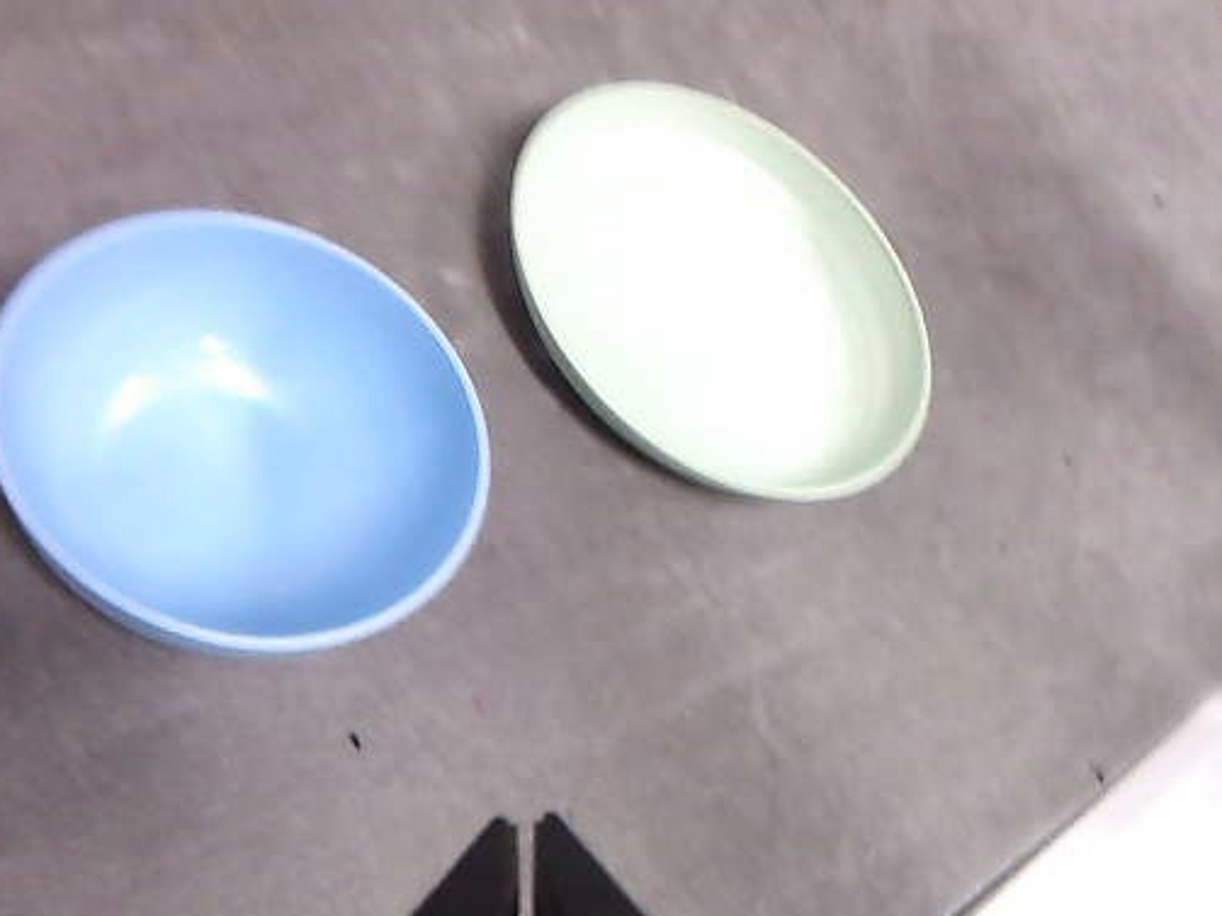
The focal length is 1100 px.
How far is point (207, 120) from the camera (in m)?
0.405
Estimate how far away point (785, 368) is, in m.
0.479
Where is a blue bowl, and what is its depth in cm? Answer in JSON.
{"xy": [236, 438], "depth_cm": 35.2}
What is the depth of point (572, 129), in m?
0.452
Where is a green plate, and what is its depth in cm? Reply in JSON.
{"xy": [717, 292], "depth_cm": 48.0}
